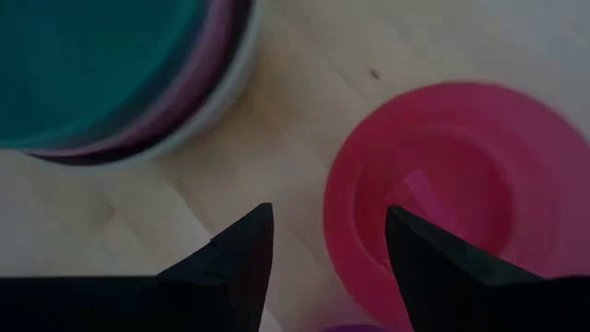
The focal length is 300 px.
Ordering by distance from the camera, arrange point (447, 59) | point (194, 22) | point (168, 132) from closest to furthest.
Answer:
point (194, 22)
point (168, 132)
point (447, 59)

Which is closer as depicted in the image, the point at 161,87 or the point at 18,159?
the point at 161,87

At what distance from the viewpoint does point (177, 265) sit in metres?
0.065

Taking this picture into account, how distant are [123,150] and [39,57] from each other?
7.1 cm

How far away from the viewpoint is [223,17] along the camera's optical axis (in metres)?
0.121

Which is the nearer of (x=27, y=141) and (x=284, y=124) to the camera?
(x=27, y=141)

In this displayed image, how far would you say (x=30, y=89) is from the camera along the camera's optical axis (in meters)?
0.142

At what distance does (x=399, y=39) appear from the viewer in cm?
18.8

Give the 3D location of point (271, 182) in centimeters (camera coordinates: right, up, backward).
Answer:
(-1.7, -1.0, -19.7)

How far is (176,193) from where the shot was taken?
0.675 ft

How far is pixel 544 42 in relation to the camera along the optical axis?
17.8 cm

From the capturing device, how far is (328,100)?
194mm

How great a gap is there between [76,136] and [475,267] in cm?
13.9

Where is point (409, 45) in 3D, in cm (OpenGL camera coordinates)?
(7.1, 7.7, -18.7)

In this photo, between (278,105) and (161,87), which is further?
(278,105)

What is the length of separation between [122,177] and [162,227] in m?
0.047

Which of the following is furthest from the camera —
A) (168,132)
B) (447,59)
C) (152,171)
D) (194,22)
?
(152,171)

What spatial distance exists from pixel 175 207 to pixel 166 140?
0.276 feet

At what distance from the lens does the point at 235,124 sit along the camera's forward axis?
0.201 meters

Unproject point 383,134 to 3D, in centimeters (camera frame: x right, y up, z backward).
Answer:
(4.9, 1.9, -17.2)

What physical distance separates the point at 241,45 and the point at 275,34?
77mm

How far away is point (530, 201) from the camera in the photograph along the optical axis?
0.519ft

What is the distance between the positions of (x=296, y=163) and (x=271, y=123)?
0.032 m
